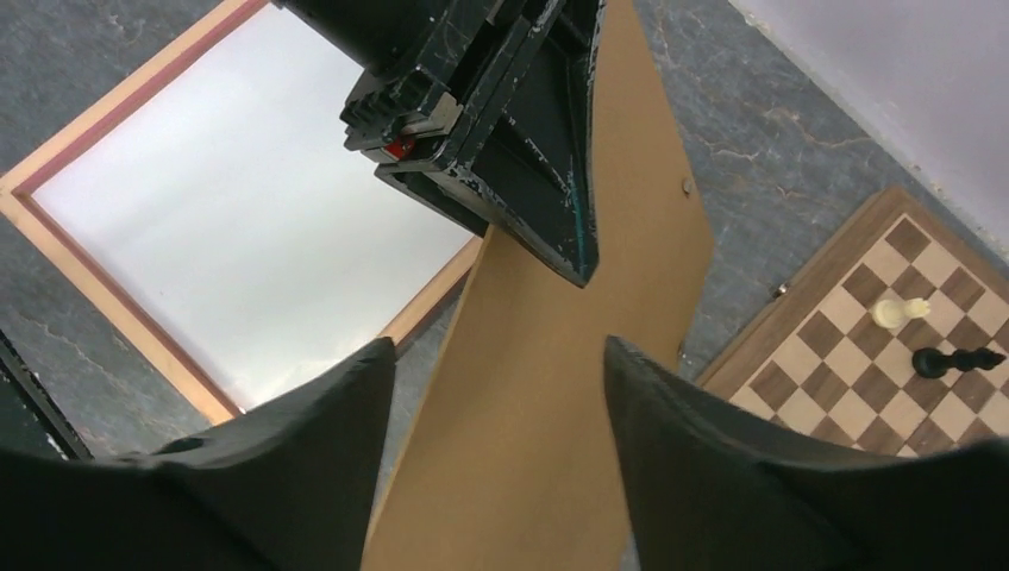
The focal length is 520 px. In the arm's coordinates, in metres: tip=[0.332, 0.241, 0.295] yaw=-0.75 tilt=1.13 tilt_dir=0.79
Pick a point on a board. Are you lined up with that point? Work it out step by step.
Board: at (814, 369)
Spot straight below the gripper: (490, 363)
Gap right in the image ≈ 0.272 m
Gap up in the image ≈ 0.015 m
Image right, in the arm's axes = (cos(yaw), sin(yaw)) = (cos(-0.75), sin(-0.75)) = (0.732, -0.682)
Image up, in the arm's axes = (-sin(yaw), cos(yaw)) = (0.682, 0.732)
Move = gap right × image right + gap up × image up = 0.272 × (0.732, -0.682) + 0.015 × (0.682, 0.732) = (0.209, -0.175) m
Goal = tip + move = (0.332, 0.241) + (0.209, -0.175) = (0.541, 0.066) m
Distance to move = √(0.209² + (-0.175)²) = 0.273 m
Lined up (within 0.02 m)? 0.273 ≥ 0.02, so no
